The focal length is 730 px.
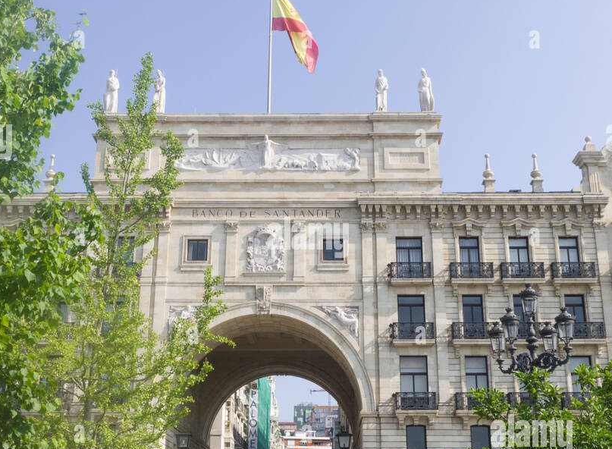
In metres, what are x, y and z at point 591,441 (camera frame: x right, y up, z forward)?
(3.89, -2.95, 9.83)

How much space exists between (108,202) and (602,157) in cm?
2499

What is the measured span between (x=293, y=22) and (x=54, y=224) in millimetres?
28179

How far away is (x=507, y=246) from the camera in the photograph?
122ft

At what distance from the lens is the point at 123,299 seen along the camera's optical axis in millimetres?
23626

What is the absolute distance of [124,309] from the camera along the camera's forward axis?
21039 millimetres

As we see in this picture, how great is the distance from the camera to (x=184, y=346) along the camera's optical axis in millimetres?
21334

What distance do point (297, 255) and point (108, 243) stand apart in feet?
53.9

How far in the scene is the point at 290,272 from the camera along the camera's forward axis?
36.7m

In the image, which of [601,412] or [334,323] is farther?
[334,323]

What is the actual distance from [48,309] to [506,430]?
8339 mm

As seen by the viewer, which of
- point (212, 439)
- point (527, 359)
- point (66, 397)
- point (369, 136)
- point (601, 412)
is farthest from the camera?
point (212, 439)

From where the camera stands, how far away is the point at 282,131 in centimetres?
3913

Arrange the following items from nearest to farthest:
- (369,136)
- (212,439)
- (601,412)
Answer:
(601,412)
(369,136)
(212,439)

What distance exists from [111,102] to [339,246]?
1460cm

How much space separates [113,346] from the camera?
2033 centimetres

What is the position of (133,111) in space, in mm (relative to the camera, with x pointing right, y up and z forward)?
(-5455, 3562, 23489)

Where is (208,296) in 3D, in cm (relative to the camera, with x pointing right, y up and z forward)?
(-285, -212, 2135)

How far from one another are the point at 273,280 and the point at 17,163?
23.5 meters

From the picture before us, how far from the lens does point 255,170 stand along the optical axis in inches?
1514

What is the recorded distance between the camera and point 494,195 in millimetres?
37373

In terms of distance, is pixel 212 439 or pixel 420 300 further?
pixel 212 439

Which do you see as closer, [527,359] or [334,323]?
[527,359]
